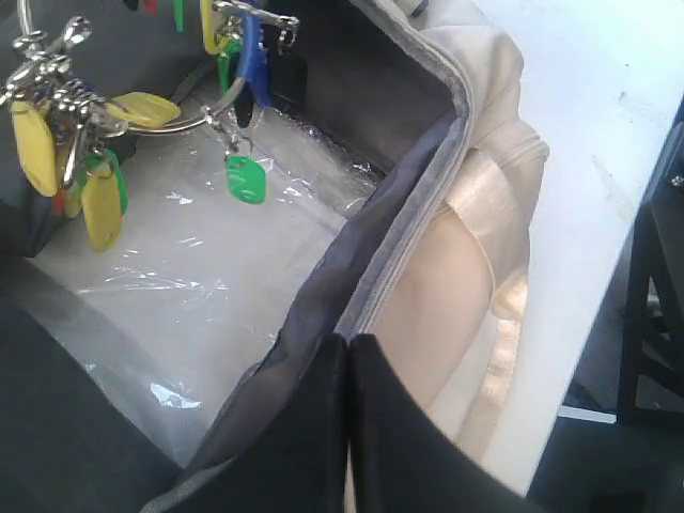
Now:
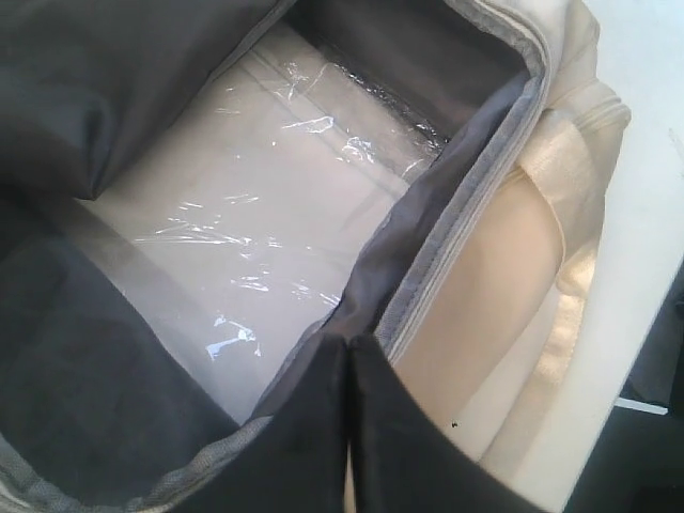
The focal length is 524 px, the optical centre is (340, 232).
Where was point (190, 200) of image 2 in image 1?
[135, 248]
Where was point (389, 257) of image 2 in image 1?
[325, 299]
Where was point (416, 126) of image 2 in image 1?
[353, 166]
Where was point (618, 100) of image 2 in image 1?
[537, 138]
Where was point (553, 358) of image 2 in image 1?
[495, 379]
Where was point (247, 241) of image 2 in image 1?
[193, 285]
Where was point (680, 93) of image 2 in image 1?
[602, 119]
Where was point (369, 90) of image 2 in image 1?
[308, 132]
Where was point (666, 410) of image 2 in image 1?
[614, 418]
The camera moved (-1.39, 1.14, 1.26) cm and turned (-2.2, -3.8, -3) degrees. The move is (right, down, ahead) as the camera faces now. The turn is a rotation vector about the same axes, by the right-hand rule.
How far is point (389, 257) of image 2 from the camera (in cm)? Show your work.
Match in image 1: (325, 299)
Lens distortion: small
With the camera's turn undone = (325, 299) rotated by (2.2, 3.8, 3) degrees = (357, 279)
Parallax in x = 357 - 389 = -32 px
Pixels from centre = 357 - 340 = 17 px
Depth = (focal length * move right - pixels from centre * move ahead) / parallax = (524 * (-1.39) - 17 * 1.26) / (-32) = (-728.36 - 21.42) / (-32) = -749.78 / (-32) = 23.4 cm
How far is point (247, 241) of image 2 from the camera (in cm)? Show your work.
Match in image 1: (193, 285)
Lens distortion: small
With the camera's turn undone = (193, 285) rotated by (2.2, 3.8, 3) degrees = (228, 257)
Parallax in x = 228 - 247 = -19 px
Pixels from centre = 228 - 340 = -112 px
Depth = (focal length * move right - pixels from centre * move ahead) / parallax = (524 * (-1.39) - (-112) * 1.26) / (-19) = (-728.36 - (-141.12)) / (-19) = -587.24 / (-19) = 30.9 cm
